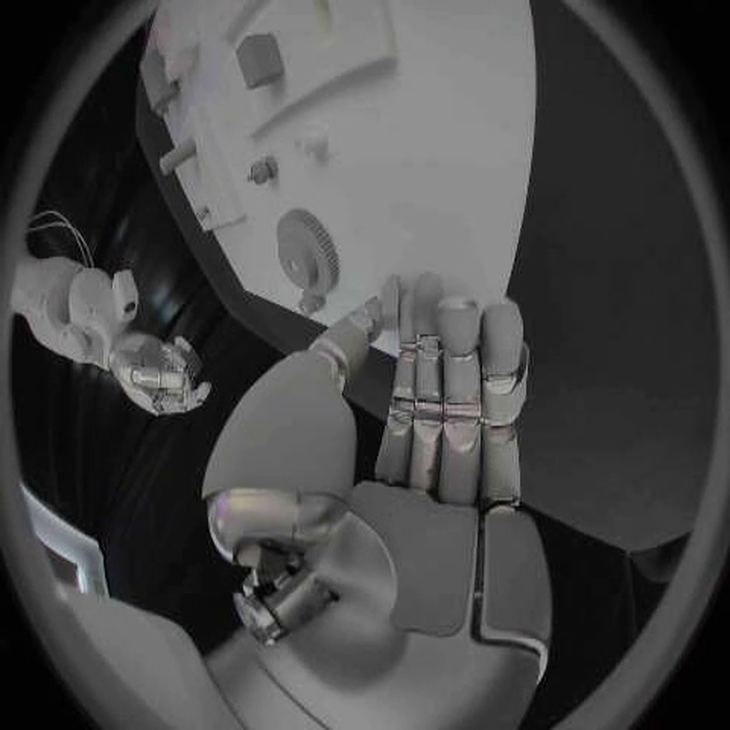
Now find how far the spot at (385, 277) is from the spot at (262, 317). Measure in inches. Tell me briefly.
12.6 inches

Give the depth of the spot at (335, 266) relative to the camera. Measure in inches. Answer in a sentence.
The depth is 5.1 inches.

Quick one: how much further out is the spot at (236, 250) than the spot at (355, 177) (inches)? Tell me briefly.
5.3 inches.

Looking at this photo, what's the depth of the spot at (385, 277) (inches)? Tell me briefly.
4.8 inches, roughly.

